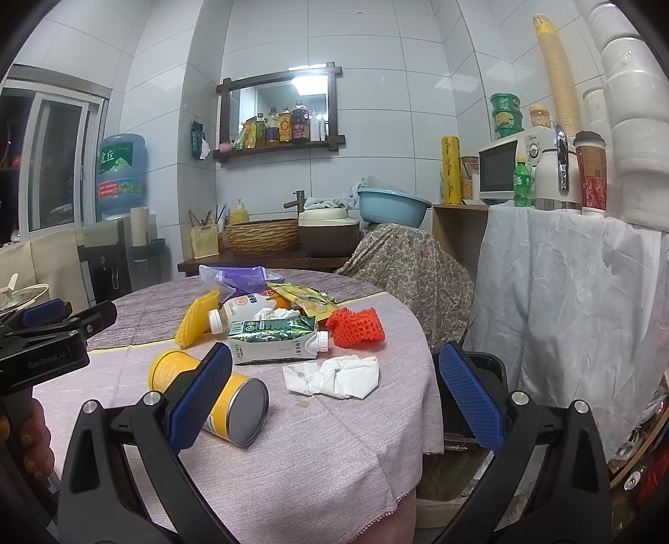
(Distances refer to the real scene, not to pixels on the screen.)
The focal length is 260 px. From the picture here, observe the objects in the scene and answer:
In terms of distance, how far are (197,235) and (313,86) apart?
3.499 ft

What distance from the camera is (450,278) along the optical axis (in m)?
1.00

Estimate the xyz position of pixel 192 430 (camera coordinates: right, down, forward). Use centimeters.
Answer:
(-4.9, 5.5, 6.5)

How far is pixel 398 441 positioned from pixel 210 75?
1.80m

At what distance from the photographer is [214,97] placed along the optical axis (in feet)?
3.93

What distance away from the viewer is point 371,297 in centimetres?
55.3

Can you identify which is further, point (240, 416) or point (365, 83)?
point (365, 83)

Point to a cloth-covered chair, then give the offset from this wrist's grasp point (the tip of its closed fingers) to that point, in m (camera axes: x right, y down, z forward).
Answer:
(410,272), offset (0.289, -0.029, 0.843)

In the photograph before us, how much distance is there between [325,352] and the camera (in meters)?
0.33

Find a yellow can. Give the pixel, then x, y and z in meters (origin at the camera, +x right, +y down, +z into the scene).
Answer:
[228, 408], at (-0.084, 0.108, 0.168)

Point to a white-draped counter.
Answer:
(586, 293)

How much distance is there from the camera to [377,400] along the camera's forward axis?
25.1 centimetres

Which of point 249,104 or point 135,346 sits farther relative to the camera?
point 249,104

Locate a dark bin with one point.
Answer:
(490, 368)

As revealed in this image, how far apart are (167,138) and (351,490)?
140.9 cm

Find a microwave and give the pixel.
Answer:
(501, 171)

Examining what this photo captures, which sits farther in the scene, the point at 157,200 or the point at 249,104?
the point at 249,104

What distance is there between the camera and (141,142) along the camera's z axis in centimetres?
86.6

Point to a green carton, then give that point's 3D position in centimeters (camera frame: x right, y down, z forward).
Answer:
(275, 339), at (-7.6, 8.7, 31.0)

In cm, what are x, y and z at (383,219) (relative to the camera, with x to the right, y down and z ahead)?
(19.7, -21.3, 104.4)

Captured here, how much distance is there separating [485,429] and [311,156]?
1.45 m

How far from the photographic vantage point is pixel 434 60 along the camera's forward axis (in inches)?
44.15

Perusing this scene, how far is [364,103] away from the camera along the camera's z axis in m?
1.24
